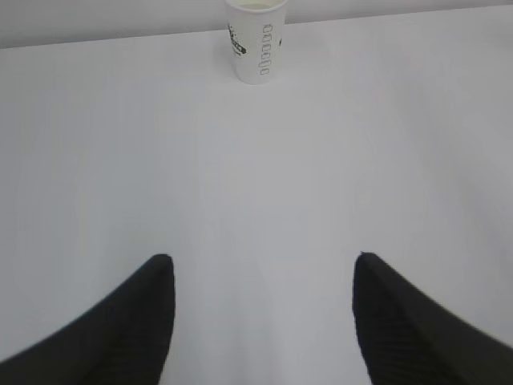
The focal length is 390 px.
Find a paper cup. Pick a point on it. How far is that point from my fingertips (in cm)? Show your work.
Where the fingertips would meet: at (263, 283), depth ≈ 12.0 cm
Paper cup: at (256, 40), depth ≈ 48.8 cm
Ahead = object depth − fingertip depth = 48.8 − 12.0 = 36.8 cm
Right of the fingertips ≈ -0.2 cm
Down from the fingertips ≈ -20.3 cm
Distance = √(ahead² + right² + down²) = √(36.8² + (-0.2)² + (-20.3)²) = 42.0 cm
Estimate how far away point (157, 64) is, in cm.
58.7
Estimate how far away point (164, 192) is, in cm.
44.0
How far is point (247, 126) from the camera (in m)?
0.502
